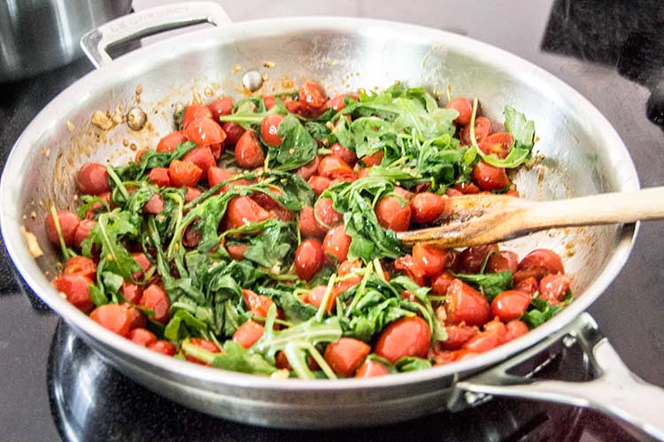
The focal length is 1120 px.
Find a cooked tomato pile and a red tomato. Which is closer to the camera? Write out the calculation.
Cooked tomato pile: pixel (307, 237), depth ≈ 57.1 cm
Red tomato: pixel (404, 339), depth ≈ 47.7 cm
Depths: 47.7 < 57.1
Closer: red tomato
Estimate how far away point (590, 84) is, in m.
0.69
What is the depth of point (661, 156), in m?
0.63
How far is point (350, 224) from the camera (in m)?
0.55
